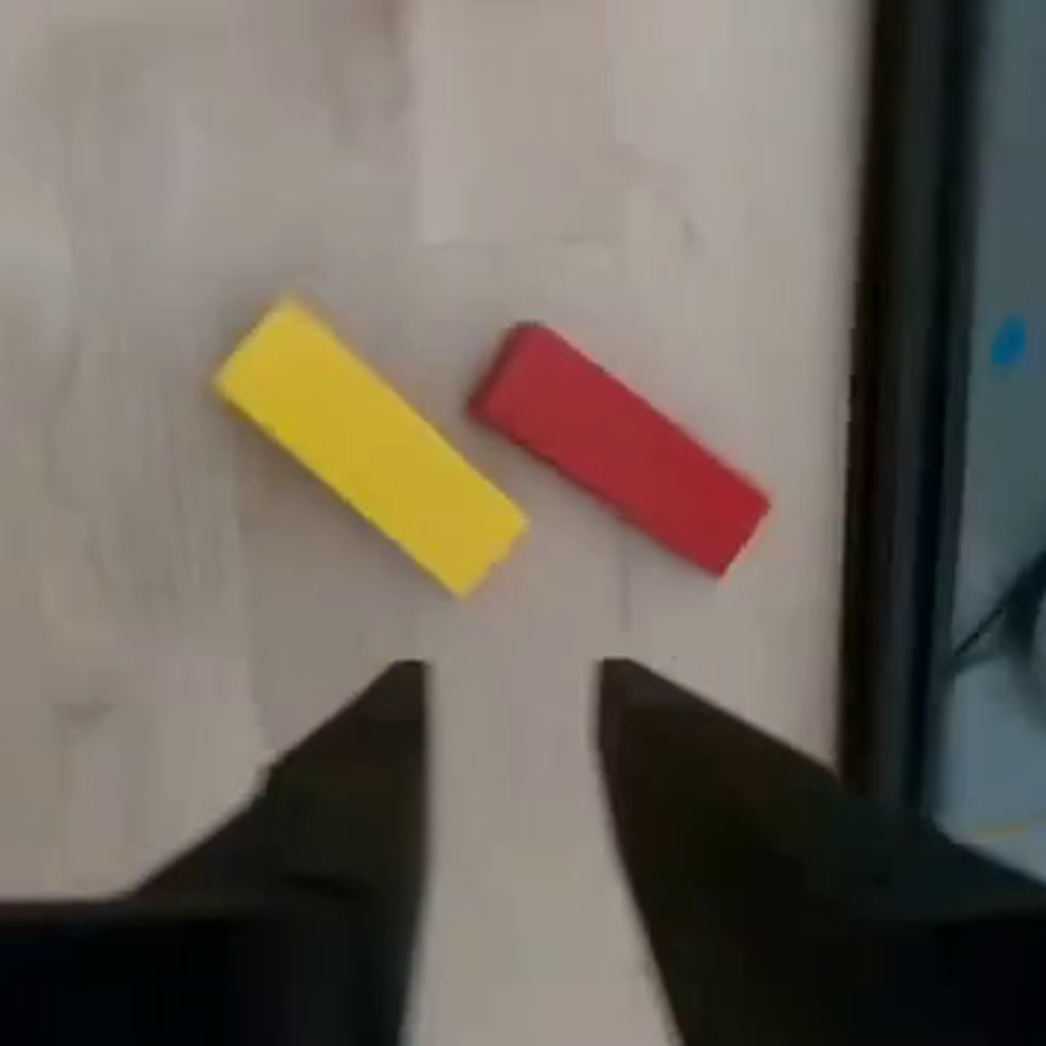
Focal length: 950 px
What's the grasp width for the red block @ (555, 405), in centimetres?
2.5 centimetres
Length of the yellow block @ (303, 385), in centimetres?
7.5 centimetres
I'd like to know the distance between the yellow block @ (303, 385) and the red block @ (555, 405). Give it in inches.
2.3 inches
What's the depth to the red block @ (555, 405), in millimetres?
221 millimetres
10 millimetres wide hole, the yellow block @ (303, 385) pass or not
no
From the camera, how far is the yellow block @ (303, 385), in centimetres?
20.4 centimetres
